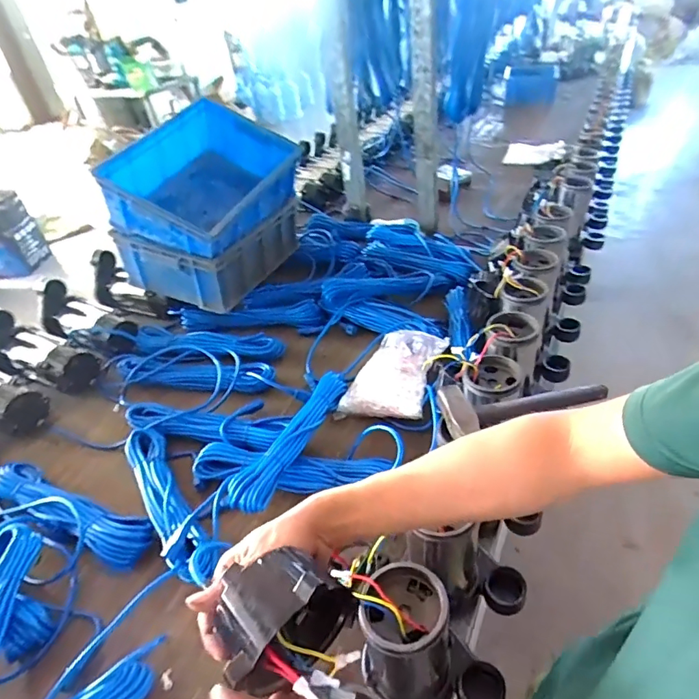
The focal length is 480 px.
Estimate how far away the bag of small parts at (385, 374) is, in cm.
96.8
